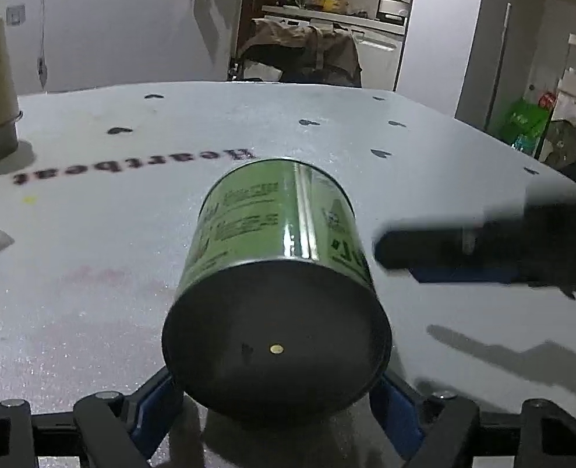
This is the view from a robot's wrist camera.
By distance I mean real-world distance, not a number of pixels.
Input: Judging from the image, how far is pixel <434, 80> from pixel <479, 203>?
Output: approx. 67.2 in
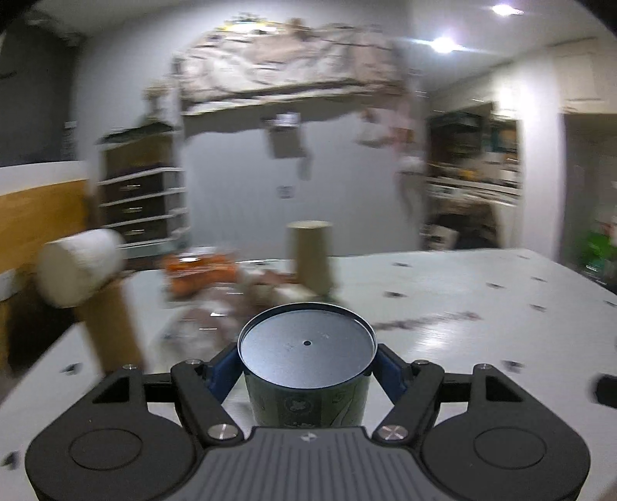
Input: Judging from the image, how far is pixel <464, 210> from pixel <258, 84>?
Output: approx. 44.0 in
